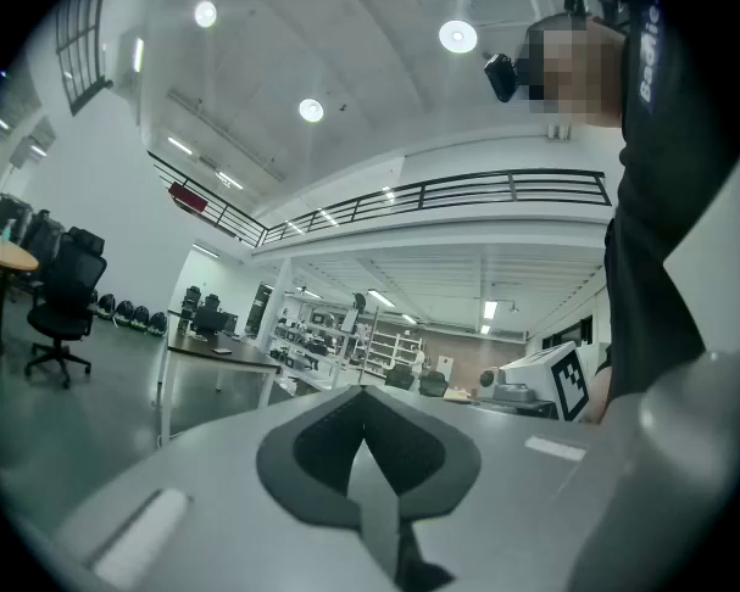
Input: How far is it from point <419, 150> over to point <312, 272>, in cm?
Output: 363
Input: Which of these two is further from the camera: point <298, 358>, point <513, 342>?
Output: point <513, 342>
Input: What distance separates point <419, 150> from the camera, in cm?
Output: 295
Input: Work out how far point <441, 268> is from the camera's viewpoint. Measure in cm.
Output: 275
Input: How far away does point <335, 148> sit from the point where this was shot, in cm?
Output: 378
Input: What's the distance to point <312, 272> from the camera position, in cm?
Output: 449
Input: Tell me how far into the scene point <283, 292> sits, measured from the camera. Measure in cm.
Output: 339
Input: In the actual world, point <335, 148> is how far from point <513, 342>, in cm?
Output: 741
